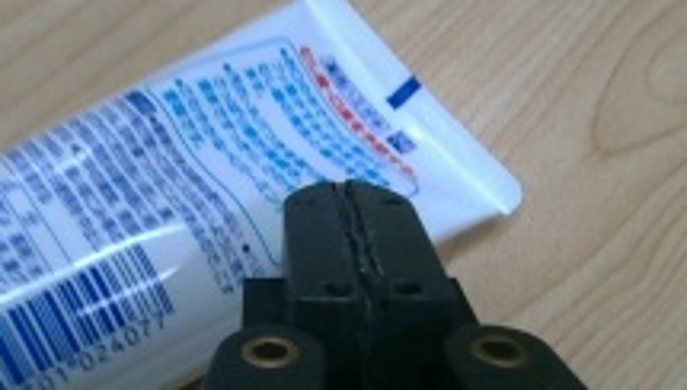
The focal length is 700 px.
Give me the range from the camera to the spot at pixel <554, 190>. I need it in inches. 5.5 in
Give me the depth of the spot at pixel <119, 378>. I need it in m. 0.100 m
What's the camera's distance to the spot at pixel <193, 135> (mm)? 119 mm
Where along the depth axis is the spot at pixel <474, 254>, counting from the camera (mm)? 131 mm
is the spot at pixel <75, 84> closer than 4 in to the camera no
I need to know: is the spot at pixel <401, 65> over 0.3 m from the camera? no
